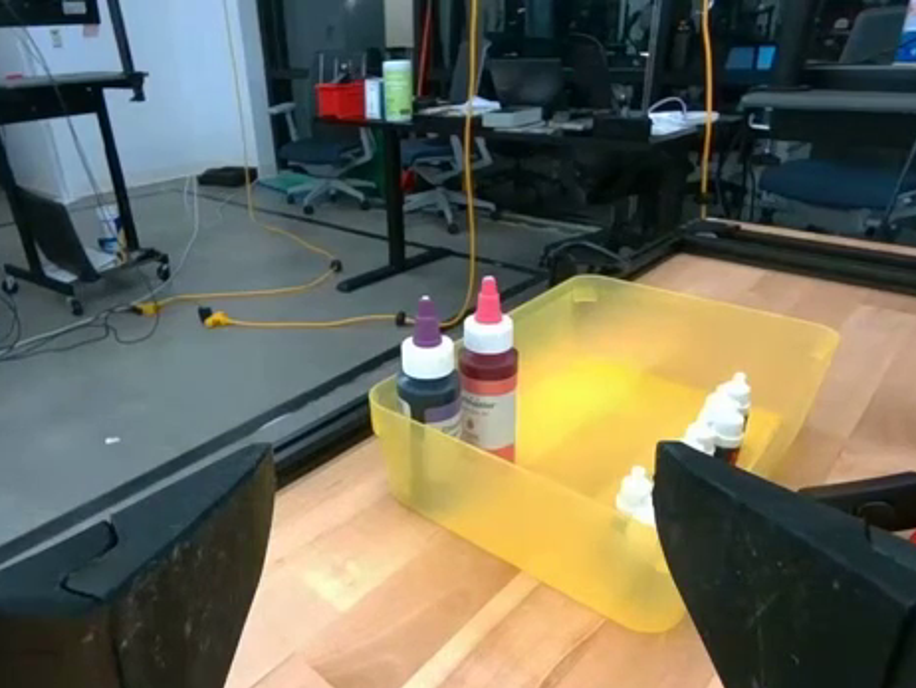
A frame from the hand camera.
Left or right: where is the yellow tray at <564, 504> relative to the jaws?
right
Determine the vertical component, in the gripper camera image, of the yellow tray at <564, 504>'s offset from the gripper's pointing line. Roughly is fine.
down 10 cm
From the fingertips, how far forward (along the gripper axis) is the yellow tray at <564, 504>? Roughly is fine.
around 15 cm
